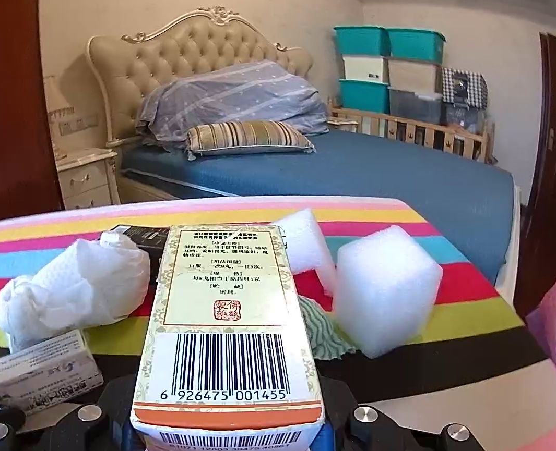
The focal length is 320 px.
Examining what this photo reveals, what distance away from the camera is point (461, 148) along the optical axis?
2.705m

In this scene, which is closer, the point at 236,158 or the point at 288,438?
the point at 288,438

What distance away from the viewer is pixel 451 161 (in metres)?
1.648

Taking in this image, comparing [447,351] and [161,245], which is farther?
[161,245]

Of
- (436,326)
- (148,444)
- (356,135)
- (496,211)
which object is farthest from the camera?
(356,135)

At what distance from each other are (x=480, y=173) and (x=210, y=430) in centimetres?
184.3

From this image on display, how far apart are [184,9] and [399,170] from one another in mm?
1914

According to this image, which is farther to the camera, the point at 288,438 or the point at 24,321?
the point at 24,321

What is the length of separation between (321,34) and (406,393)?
3.744 metres

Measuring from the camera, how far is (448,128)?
2753mm

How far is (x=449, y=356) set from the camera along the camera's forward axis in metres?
0.203

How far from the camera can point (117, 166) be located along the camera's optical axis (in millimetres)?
1819

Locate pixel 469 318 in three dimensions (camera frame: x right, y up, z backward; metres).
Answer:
(0.174, -0.074, -0.242)

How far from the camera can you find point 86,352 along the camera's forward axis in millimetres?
154

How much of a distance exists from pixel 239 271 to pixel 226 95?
72.54 inches

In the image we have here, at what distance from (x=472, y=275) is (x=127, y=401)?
1.146 ft

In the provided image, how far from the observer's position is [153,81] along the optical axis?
1858mm

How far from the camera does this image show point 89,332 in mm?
206

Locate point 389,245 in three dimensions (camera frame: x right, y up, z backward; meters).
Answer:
(0.076, -0.012, -0.210)

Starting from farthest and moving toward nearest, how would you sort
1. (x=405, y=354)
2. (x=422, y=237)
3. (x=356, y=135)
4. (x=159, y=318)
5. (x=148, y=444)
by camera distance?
(x=356, y=135) → (x=422, y=237) → (x=405, y=354) → (x=159, y=318) → (x=148, y=444)

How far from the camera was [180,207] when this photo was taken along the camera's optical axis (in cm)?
45.2

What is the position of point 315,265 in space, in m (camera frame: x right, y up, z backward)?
(0.031, -0.032, -0.262)

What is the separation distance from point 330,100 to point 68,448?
3777 mm
